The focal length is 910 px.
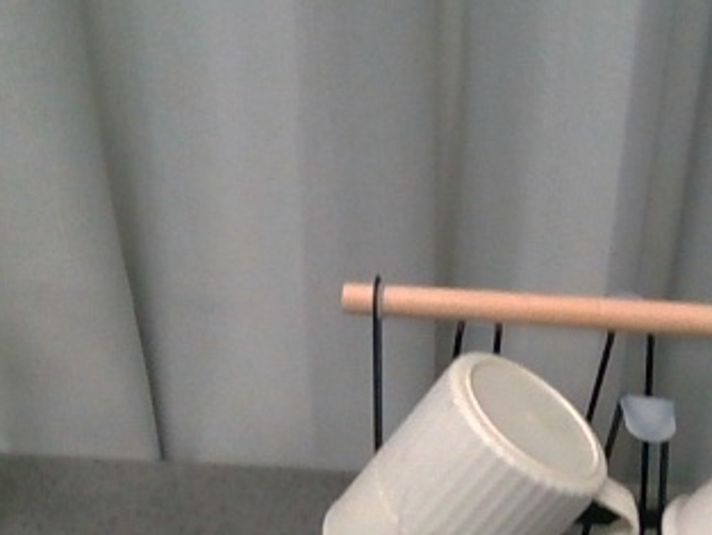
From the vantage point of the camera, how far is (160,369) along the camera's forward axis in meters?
0.558

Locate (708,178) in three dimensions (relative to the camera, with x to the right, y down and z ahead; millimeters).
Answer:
(195, -49, 498)

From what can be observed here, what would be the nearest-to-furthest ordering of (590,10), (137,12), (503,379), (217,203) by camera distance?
1. (503,379)
2. (590,10)
3. (137,12)
4. (217,203)

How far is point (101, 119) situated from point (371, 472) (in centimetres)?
24.6

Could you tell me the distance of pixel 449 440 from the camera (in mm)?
327

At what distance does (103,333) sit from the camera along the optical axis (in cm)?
53.0

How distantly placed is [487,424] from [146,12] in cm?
26.5

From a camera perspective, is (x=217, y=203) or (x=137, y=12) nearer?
(x=137, y=12)

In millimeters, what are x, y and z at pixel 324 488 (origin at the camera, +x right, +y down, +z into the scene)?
(-19, 134, 543)

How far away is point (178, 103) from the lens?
0.474 meters

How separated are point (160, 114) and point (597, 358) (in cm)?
25.0

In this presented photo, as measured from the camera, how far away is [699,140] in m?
0.488

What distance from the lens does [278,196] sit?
47.9cm

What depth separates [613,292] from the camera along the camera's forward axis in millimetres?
483

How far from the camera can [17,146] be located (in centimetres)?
46.7

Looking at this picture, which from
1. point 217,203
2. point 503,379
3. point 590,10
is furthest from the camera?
point 217,203

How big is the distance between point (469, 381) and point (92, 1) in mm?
266

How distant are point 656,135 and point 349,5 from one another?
0.540 ft

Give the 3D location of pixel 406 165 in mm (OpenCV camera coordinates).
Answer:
(26, -51, 472)

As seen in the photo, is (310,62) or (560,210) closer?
(310,62)

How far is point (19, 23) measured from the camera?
1.438ft

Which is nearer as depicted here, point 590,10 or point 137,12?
point 590,10

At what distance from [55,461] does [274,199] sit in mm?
237
